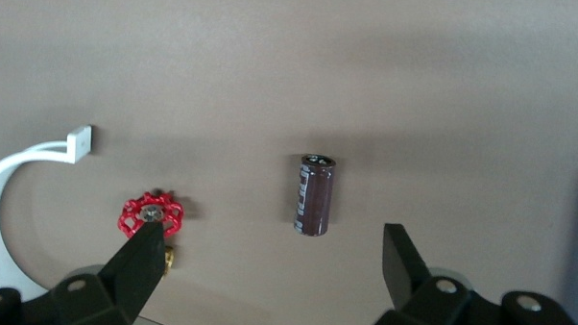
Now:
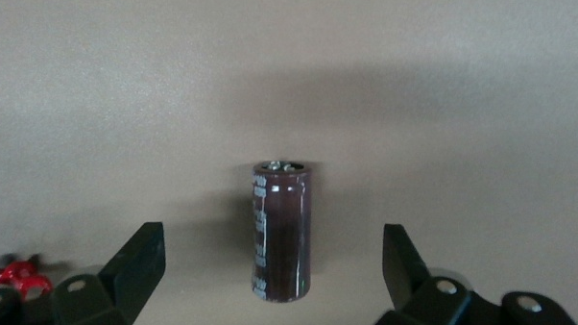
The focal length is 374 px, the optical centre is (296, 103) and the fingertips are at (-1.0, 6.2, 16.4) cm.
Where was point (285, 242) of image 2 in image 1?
[315, 204]
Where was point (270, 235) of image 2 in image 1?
[307, 199]
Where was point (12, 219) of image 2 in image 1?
[160, 169]
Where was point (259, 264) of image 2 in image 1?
[299, 214]
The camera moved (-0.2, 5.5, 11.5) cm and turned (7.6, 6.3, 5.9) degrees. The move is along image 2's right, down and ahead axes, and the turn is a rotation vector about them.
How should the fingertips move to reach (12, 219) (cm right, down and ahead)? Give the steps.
Match in image 1: (160, 169)
Lens distortion: small
With the camera's turn undone = (160, 169) rotated by (-7.6, -6.3, -5.9) degrees = (116, 244)
Disparity in x = 116 - 12 = 104 px
Pixels from centre = 116 - 296 = -180 px
Depth = (focal length * move right - pixels from centre * move ahead) / disparity = (374 * (-0.2) - (-180) * 11.5) / 104 = (-74.8 - (-2070)) / 104 = 1995.2 / 104 = 19.2 cm
Right of the camera ≈ -14.8 cm
Down from the camera ≈ 6.1 cm
Offset = (right, down, depth) - fingertips = (-14.8, 6.1, 19.2) - (-1.0, 6.2, 16.4) = (-13.8, -0.1, 2.8) cm
Between the fingers? no
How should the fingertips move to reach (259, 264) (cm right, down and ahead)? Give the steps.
Match in image 1: (299, 214)
Lens distortion: small, but the shift is too small to rely on once the turn is undone
Depth by eye ≈ 17.5 cm
Right of the camera = (x - centre x) * depth / focal length = (259 - 296) * 17.5 / 374 = -1.7 cm
Down from the camera = (y - centre y) * depth / focal length = (264 - 103) * 17.5 / 374 = 7.5 cm
Offset = (right, down, depth) - fingertips = (-1.7, 7.5, 17.5) - (-1.0, 6.2, 16.4) = (-0.7, 1.3, 1.1) cm
Between the fingers? maybe
